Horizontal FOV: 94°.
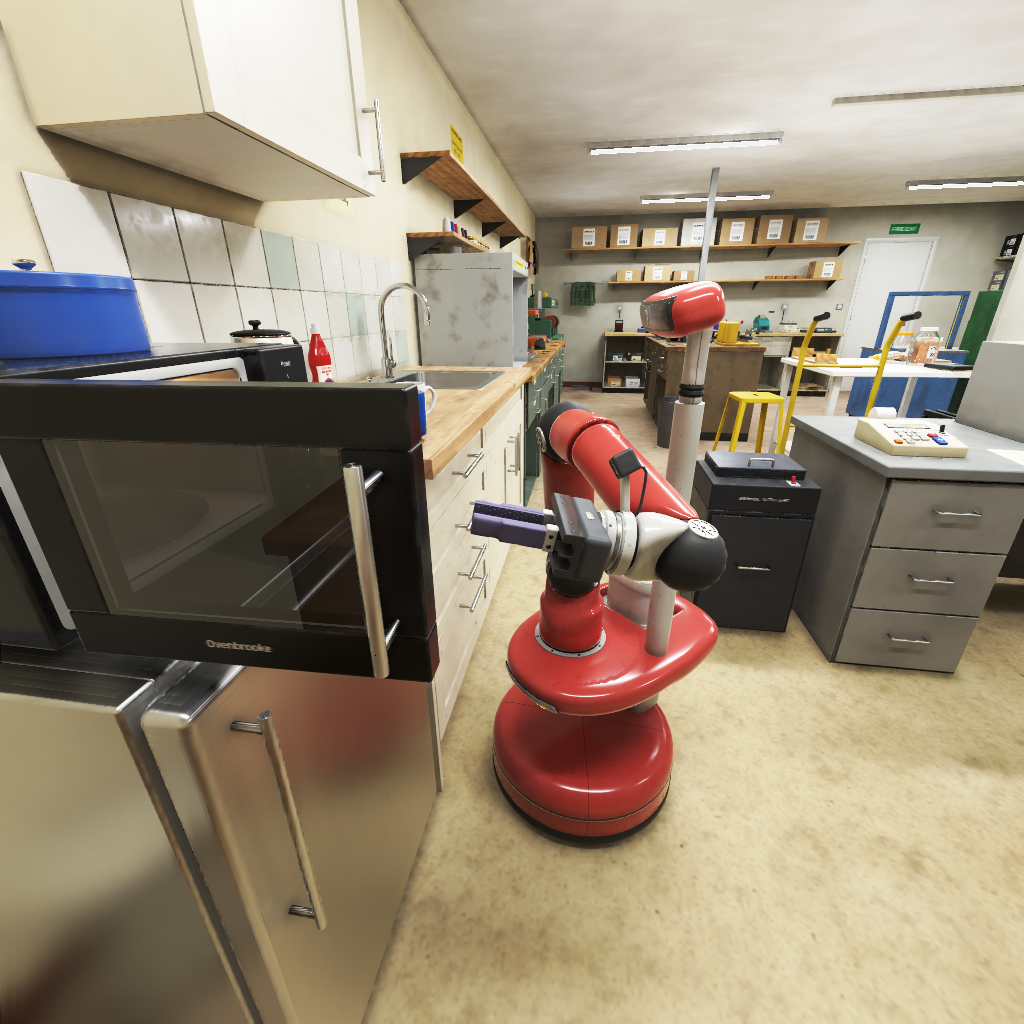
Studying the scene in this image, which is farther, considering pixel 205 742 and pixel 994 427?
pixel 994 427

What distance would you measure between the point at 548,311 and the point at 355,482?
7.882 m

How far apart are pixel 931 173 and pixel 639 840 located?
22.621ft

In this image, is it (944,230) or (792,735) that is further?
(944,230)

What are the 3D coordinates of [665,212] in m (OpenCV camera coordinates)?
(2.161, -4.216, 6.716)

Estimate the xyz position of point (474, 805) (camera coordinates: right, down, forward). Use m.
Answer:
(-0.096, 0.752, 1.222)

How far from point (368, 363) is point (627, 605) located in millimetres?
1462

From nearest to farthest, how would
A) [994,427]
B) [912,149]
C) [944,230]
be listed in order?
[994,427] → [912,149] → [944,230]

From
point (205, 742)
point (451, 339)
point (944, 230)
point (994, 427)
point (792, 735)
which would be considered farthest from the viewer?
point (944, 230)

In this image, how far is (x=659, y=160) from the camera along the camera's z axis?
437.7cm

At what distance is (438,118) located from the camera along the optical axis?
2687 mm

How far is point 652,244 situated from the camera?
6.644m

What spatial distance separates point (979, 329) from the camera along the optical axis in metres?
4.776

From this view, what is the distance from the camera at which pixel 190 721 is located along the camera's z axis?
41.5cm

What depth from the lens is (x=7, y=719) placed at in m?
0.442

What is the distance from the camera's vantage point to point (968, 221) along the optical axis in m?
6.290

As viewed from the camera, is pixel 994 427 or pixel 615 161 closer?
pixel 994 427

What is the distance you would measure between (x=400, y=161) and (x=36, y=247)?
6.127 ft

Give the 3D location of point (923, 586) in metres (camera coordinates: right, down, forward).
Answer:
(1.321, 0.239, 1.531)

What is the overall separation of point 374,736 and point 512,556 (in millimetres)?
1680

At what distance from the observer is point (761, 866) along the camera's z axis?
3.556 ft

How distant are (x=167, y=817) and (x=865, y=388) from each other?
21.157 ft

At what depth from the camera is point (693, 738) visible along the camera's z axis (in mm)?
1408
